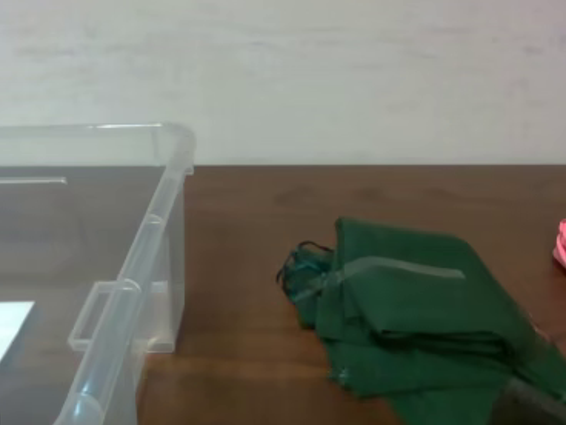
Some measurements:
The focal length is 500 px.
Estimate the distance between the camera and point (276, 411). [centimeters] Digits only. -> 29.4
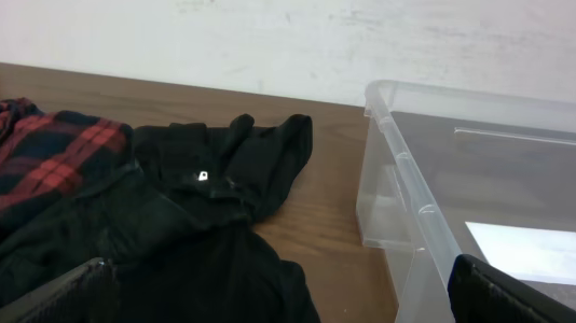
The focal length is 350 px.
Estimate the distance between the camera and point (59, 56). [centimeters] Digits only. -> 58.3
